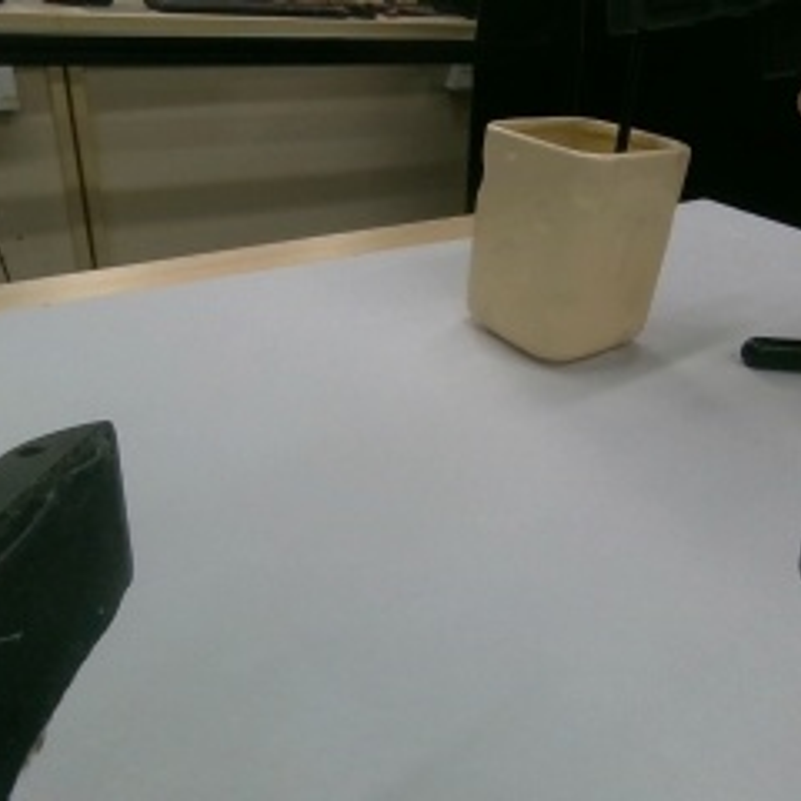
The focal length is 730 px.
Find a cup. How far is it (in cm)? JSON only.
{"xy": [579, 201], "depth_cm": 33.0}
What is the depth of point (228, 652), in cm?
21.1
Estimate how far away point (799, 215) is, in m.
1.06
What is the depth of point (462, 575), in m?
0.24
